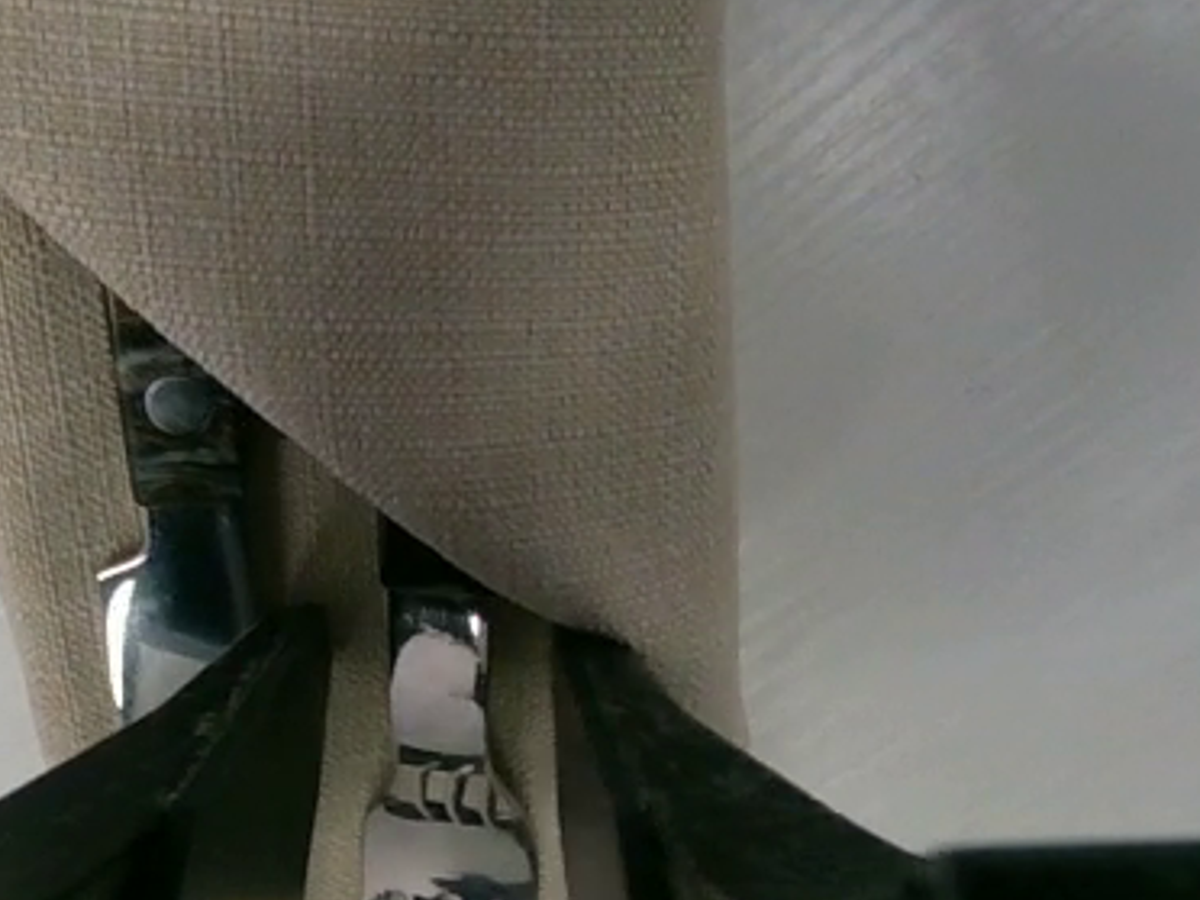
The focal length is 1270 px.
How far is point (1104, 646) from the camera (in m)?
0.169
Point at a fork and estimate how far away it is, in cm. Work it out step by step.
Pixel: (443, 846)
Opposite edges: (361, 870), (532, 875)
Size in pixels = sqrt((532 - 361)**2 + (875 - 870)**2) = 171 px
Actual size ~ 2.1 cm
Distance = focal length * actual size / size in pixels = 1270 * 2.1 / 171 = 15.6 cm
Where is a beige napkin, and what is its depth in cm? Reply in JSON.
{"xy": [291, 24], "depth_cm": 11.1}
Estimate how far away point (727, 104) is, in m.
0.135
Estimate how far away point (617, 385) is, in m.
0.129
